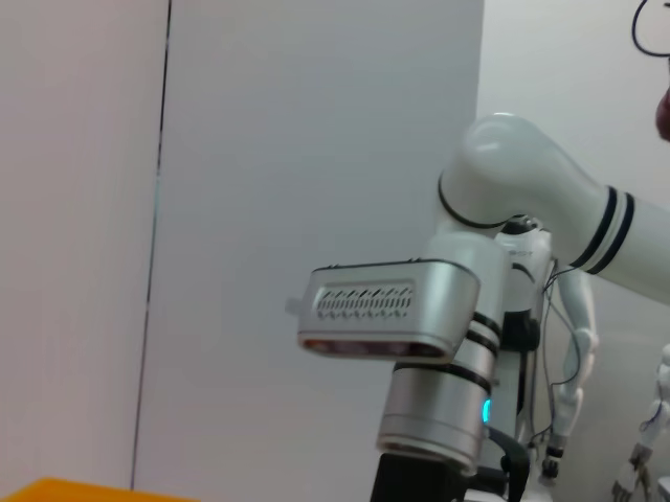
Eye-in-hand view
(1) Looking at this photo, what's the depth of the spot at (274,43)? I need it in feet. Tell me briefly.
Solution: Roughly 2.7 ft.
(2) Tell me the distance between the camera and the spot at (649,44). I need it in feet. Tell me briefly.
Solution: Close to 8.4 ft.
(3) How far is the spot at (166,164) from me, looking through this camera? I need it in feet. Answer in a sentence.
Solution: It's about 2.7 ft away.
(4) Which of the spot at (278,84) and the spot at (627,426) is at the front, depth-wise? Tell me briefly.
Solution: The spot at (278,84).
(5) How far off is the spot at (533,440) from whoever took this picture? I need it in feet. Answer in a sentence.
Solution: I'd estimate 7.5 ft.
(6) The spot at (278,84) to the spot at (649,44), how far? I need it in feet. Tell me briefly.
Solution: Roughly 7.5 ft in a straight line.
